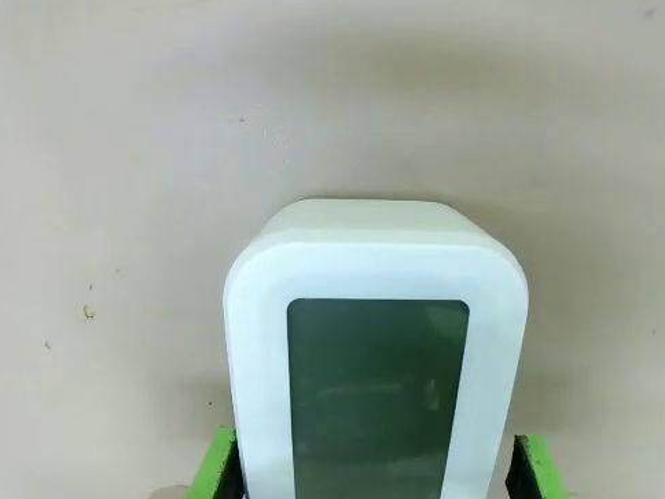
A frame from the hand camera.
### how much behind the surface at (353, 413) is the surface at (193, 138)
0.024 m.

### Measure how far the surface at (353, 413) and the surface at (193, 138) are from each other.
0.092 m.

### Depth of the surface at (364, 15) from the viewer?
0.132 m.

